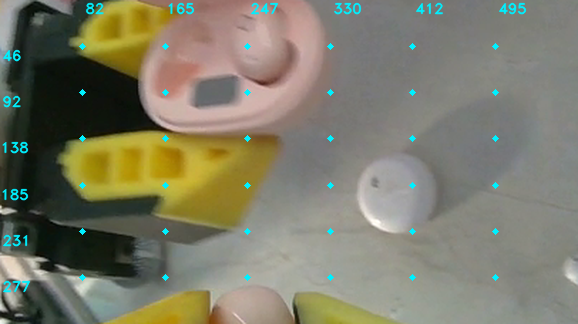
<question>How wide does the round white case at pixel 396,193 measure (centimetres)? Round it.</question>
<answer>~5 cm</answer>
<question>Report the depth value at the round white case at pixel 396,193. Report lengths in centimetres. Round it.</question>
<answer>~34 cm</answer>
